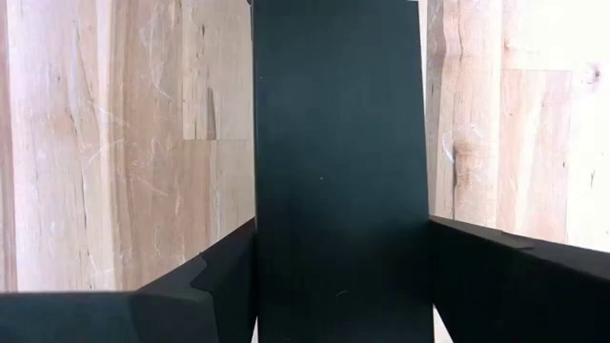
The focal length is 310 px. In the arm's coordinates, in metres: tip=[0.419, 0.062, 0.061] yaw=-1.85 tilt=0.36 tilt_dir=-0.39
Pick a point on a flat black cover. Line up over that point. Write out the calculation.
Flat black cover: pixel (335, 171)
Going straight down, the gripper lands at: (335, 226)
Offset right in the picture ≈ -0.003 m
Offset up in the picture ≈ 0.019 m
Picture right, in the arm's axes = (cos(yaw), sin(yaw)) = (cos(-1.85), sin(-1.85)) = (-0.276, -0.961)
Picture up, in the arm's axes = (-sin(yaw), cos(yaw)) = (0.961, -0.276)
Move = offset right * picture right + offset up * picture up = -0.003 * (-0.276, -0.961) + 0.019 * (0.961, -0.276) = (0.019, -0.002) m
New position = tip + move = (0.419, 0.062) + (0.019, -0.002) = (0.438, 0.060) m
Length of the move = sqrt(0.019^2 + (-0.002)^2) = 0.019 m
Lined up before the move (within 0.02 m)? 0.019 < 0.02, so yes
